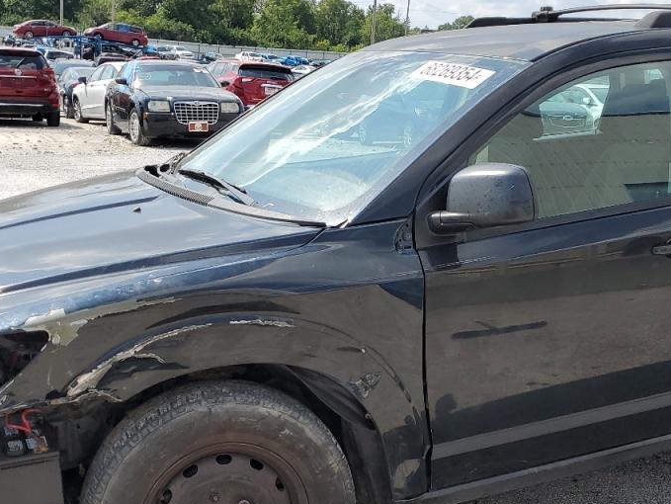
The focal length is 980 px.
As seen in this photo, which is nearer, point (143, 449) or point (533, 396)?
point (143, 449)

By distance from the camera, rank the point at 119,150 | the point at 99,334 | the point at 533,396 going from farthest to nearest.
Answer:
the point at 119,150, the point at 533,396, the point at 99,334

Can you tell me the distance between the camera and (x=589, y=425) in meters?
3.35

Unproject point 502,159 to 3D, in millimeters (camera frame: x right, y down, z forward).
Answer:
(551, -304, 3211)

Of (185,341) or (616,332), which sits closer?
(185,341)

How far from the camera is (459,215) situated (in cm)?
296

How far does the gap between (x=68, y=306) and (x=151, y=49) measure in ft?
196

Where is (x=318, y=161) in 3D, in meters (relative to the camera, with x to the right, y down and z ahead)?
(-0.06, -0.32, 3.51)

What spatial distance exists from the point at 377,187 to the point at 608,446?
127 cm

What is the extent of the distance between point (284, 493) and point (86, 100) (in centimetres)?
2217

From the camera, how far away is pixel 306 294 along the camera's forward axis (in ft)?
9.48

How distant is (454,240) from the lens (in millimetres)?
3070

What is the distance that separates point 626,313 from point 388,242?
936mm

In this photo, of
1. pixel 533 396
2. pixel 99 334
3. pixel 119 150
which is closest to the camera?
pixel 99 334

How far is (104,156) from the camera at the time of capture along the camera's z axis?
16.3 m

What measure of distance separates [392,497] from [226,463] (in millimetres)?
580

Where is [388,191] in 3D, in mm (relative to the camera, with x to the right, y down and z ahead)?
(169, -189, 3073)

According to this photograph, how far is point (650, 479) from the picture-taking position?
13.5ft

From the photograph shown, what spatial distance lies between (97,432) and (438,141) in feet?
4.51

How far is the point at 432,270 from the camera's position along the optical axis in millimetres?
3024

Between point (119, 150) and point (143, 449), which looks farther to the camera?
point (119, 150)

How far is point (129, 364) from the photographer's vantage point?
2.73 m

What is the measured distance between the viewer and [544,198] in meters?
3.25
